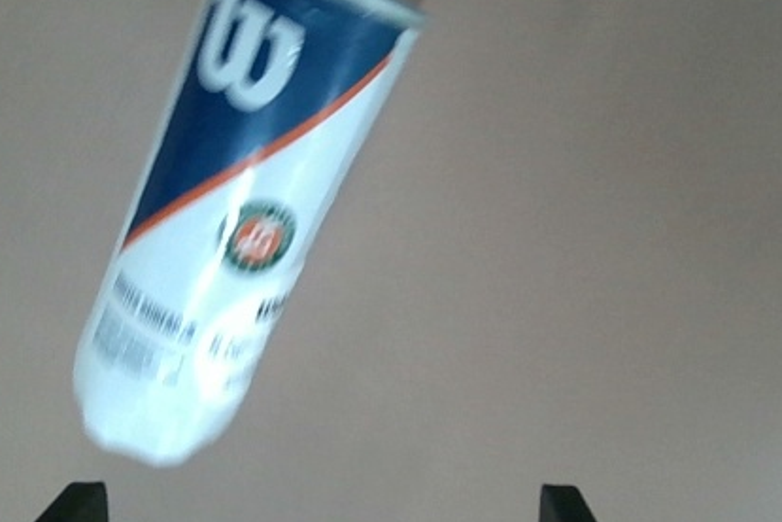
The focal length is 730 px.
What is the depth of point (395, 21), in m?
0.237
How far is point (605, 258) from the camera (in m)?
0.348
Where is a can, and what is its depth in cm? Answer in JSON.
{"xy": [299, 46], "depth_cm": 23.1}
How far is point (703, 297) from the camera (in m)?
0.359
